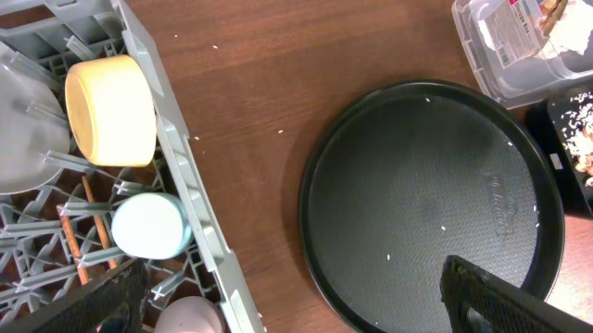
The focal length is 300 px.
Depth to the point at x=386, y=212, please. Answer in inches. Round it. Say it as you would aloud.
sixteen inches

Depth to the point at x=336, y=127, please. Answer in inches. Round it. Say it as you would aloud.
sixteen inches

Depth to the point at x=59, y=59, please. Answer in inches. Round it. Say it as you would aloud.
fifteen inches

Depth to the point at x=89, y=215, please. Answer in inches. Round it. Say it as you would aloud.
fourteen inches

Depth to the point at x=175, y=167, please. Answer in inches. Round it. Say it as you would aloud.
eleven inches

Depth to the point at x=490, y=153, please. Answer in inches. Round it. Say it as you would aloud.
seventeen inches

Can you estimate how far the point at x=490, y=153 is from the point at x=386, y=212 in inches? Round it. Say it as you would aloud.
seven inches

Camera distance of the point at x=291, y=76 in inches? Round it. Say it as you would aloud.
seventeen inches

